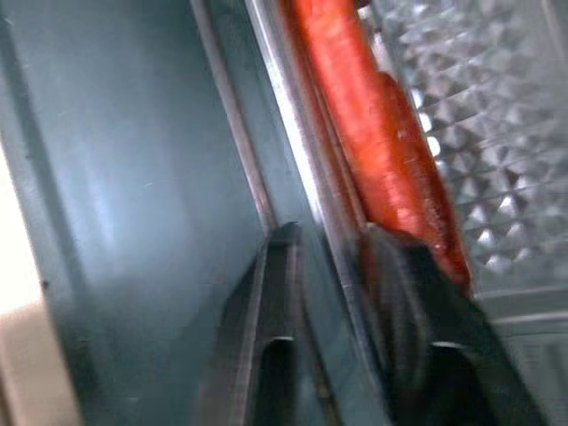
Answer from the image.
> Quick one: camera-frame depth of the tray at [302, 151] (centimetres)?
9.7 cm.
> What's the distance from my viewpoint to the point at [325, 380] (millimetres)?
90 mm.
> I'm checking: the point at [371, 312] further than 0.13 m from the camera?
No.
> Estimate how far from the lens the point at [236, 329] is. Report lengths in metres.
0.063 m.
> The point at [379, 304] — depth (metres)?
0.085 m.
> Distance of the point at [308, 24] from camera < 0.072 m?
No.
